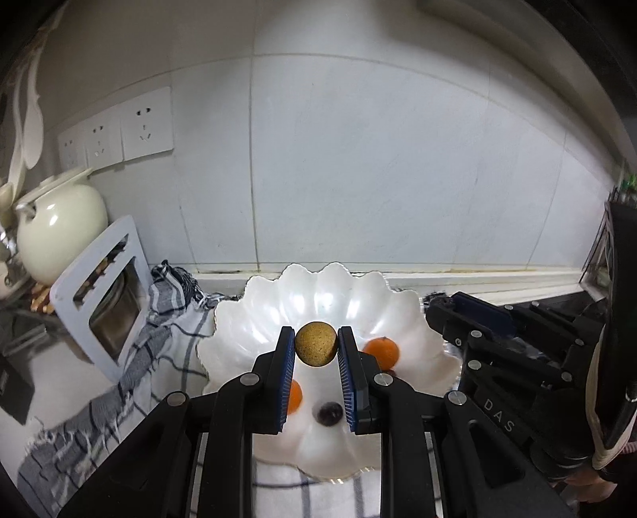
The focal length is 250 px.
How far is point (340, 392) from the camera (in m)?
0.263
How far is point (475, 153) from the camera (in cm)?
28.4
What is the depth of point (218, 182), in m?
0.295
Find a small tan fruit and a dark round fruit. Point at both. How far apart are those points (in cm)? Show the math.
Small tan fruit: at (315, 342), depth ≈ 11.2 cm
Dark round fruit: at (328, 416), depth ≈ 21.7 cm
Offset across the image ≈ 11.5 cm
Depth offset = 21.7 - 11.2 = 10.5 cm
Distance = √(offset across the image² + depth offset²) = √(11.5² + 10.5²) = 15.6 cm
